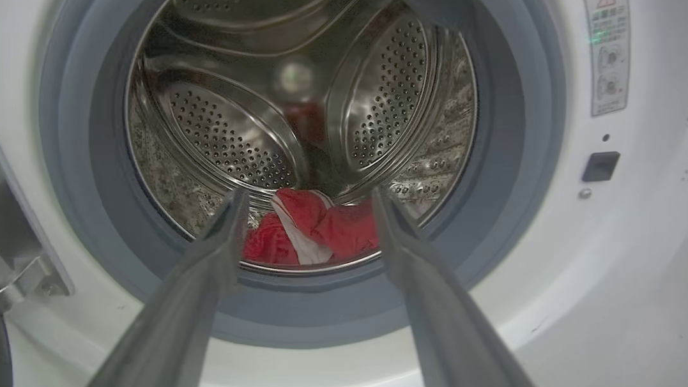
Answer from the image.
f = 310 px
distance camera to the clothes seen at <325, 224>	50 cm
distance camera to the steel drum seen at <229, 134>	60 cm
distance camera to the surface at <39, 229>	19 cm
distance camera to the surface at <289, 182>	66 cm
distance camera to the surface at <218, 94>	55 cm
distance camera to the surface at <426, 269>	7 cm
estimated depth of the surface at <306, 103>	61 cm
measured distance the clothes seen at <325, 224> to the steel drum seen at <229, 134>	27 cm
